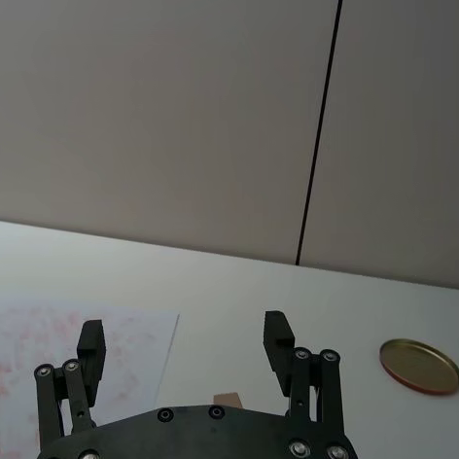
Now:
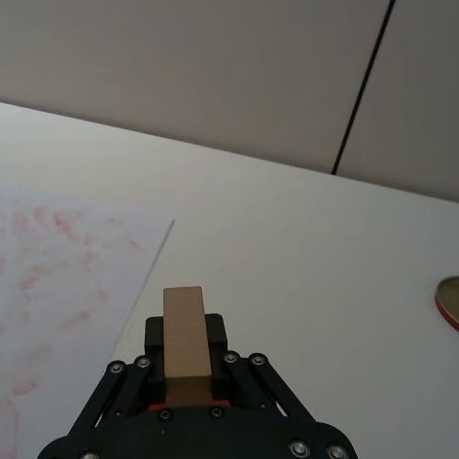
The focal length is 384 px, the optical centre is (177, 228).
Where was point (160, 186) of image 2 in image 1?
[163, 287]
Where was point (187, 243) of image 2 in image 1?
[191, 333]
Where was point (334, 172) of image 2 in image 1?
[297, 263]
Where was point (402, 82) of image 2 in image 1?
[336, 194]
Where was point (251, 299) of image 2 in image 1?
[245, 372]
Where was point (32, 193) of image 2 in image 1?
[64, 302]
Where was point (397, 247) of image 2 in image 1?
[350, 321]
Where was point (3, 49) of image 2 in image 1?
[24, 183]
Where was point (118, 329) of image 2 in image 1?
[150, 404]
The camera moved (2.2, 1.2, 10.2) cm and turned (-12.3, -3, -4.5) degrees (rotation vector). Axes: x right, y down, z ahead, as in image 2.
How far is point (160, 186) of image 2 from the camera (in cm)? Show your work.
Same point in image 1: (163, 287)
Lens distortion: small
Without the rotation = (163, 287) rotated by (12.3, 3, 4.5) degrees = (182, 204)
Parallax in x = 182 − 160 = 22 px
Pixels from centre = 182 − 177 = 5 px
Depth = (focal length × move right − pixels from centre × move ahead) ÷ parallax = (384 × 2.2 − 5 × 10.2) ÷ 22 = (844.8 − 51) ÷ 22 = 793.8 ÷ 22 = 36.1 cm
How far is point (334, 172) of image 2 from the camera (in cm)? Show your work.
Same point in image 1: (297, 263)
Lens distortion: small
Without the rotation = (297, 263) rotated by (12.3, 3, 4.5) degrees = (320, 191)
Parallax in y = 191 − 172 = 19 px
Pixels from centre = 191 − 228 = -37 px
Depth = (focal length × move down − pixels from centre × move ahead) ÷ parallax = (384 × 1.2 − (-37) × 10.2) ÷ 19 = (460.8 − (-377.4)) ÷ 19 = 838.2 ÷ 19 = 44.1 cm
